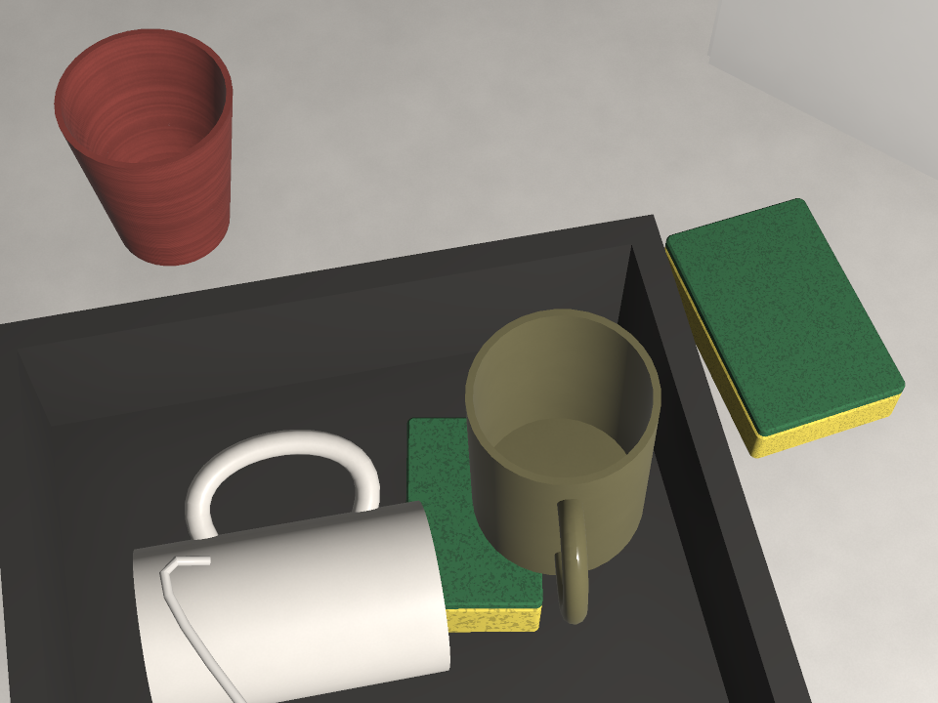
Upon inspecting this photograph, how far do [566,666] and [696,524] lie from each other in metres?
0.08

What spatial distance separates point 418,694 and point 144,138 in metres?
0.31

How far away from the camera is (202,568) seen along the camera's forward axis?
625 mm

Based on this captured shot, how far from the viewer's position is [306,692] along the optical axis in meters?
0.64

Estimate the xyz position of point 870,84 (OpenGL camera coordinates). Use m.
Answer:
(0.201, 0.134, -0.828)

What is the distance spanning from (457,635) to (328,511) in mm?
83

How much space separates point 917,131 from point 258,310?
0.35 meters

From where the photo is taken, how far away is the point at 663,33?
0.90 m

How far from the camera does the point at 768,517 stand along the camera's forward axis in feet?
2.48

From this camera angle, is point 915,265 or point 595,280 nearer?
point 595,280

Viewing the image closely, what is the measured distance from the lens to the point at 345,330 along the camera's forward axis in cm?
75.1

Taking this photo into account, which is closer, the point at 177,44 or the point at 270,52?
the point at 177,44

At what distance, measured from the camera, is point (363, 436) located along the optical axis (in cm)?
76.9

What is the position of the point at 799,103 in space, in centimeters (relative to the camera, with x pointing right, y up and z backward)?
(17.4, 13.0, -86.9)

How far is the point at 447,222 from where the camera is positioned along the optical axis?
2.736ft

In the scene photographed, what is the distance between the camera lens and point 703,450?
687 mm

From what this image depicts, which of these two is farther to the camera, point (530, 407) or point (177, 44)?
point (177, 44)
